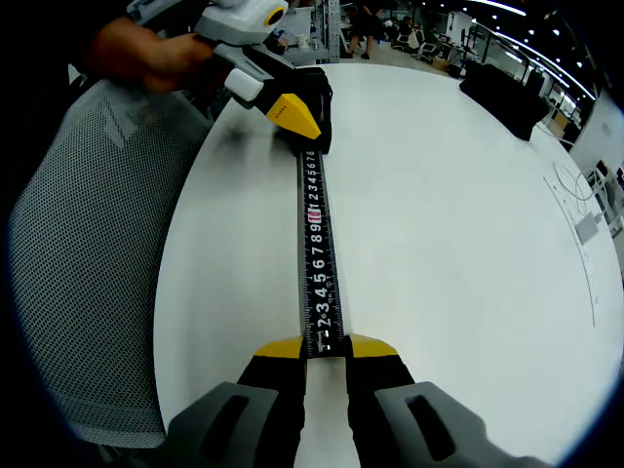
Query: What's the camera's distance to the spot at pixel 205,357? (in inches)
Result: about 4.7in
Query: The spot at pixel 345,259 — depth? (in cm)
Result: about 15.1cm
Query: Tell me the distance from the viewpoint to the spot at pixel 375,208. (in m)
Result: about 0.171m
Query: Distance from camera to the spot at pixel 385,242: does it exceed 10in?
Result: no
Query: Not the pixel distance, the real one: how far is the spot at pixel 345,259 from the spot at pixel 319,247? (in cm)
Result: about 2.3cm
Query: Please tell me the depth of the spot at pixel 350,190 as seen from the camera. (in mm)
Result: about 181mm
